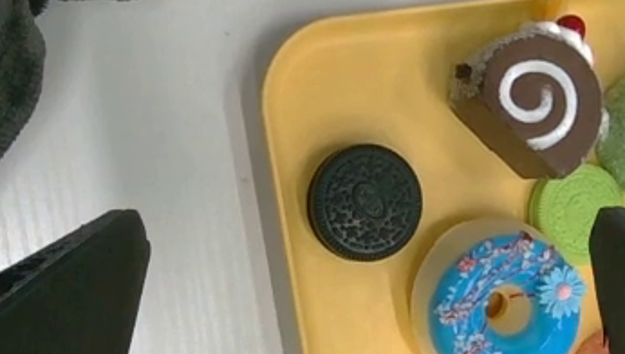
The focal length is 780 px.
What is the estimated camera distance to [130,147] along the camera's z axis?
0.988ft

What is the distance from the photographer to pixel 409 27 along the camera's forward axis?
0.323m

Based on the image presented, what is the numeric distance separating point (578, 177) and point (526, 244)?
49 millimetres

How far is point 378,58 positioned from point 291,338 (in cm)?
11.8

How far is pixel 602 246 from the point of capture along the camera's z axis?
14.0 cm

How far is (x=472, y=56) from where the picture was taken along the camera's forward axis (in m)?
0.311

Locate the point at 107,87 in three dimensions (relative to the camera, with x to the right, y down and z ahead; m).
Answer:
(-0.077, -0.034, 0.300)

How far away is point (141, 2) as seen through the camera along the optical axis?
303mm

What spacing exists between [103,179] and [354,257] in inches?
3.91

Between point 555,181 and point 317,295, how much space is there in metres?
0.111

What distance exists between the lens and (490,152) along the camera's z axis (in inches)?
13.00

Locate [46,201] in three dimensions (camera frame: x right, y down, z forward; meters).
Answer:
(-0.097, 0.008, 0.295)

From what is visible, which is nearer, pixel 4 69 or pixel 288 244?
pixel 4 69

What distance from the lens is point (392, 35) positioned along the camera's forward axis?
1.058ft

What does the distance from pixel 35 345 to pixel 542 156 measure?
23.5 cm

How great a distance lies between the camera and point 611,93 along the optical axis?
0.334 metres

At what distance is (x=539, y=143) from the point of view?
0.981 ft

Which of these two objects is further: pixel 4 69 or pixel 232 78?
pixel 232 78

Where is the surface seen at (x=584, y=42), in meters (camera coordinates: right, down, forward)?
(0.111, -0.055, 0.308)

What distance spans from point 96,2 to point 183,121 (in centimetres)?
5.5
